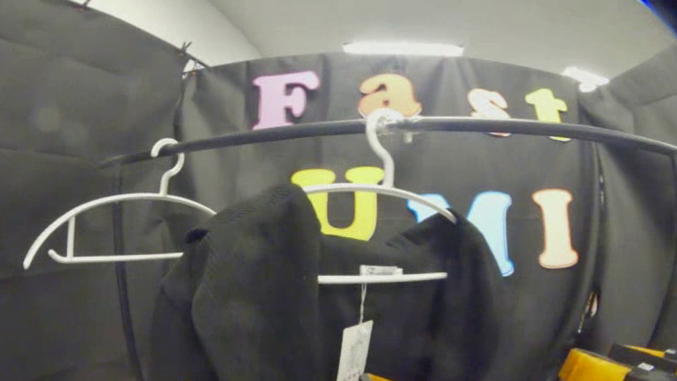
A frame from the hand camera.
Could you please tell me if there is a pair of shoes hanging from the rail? No
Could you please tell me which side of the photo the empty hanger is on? The left side
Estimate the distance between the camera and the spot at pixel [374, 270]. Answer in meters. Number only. 0.321
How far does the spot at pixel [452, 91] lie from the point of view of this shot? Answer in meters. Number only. 1.036
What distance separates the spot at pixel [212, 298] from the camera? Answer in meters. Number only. 0.192
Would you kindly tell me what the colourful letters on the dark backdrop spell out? The letters spell out "Fast UMI".
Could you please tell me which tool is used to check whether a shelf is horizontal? A spirit level
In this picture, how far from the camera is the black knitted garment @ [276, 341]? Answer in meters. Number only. 0.222
